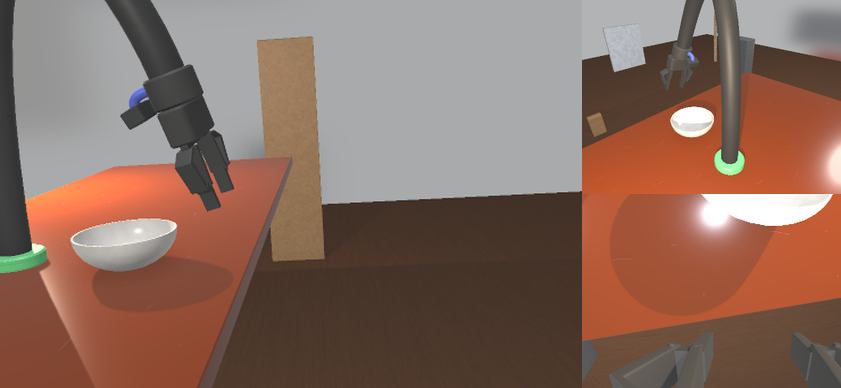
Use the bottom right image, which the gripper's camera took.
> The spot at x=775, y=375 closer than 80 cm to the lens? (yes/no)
no
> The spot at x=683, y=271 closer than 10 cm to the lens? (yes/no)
no
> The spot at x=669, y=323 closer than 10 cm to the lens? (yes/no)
no
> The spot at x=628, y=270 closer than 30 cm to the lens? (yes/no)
yes
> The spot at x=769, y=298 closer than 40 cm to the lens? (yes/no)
yes
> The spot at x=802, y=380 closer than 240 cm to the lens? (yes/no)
yes
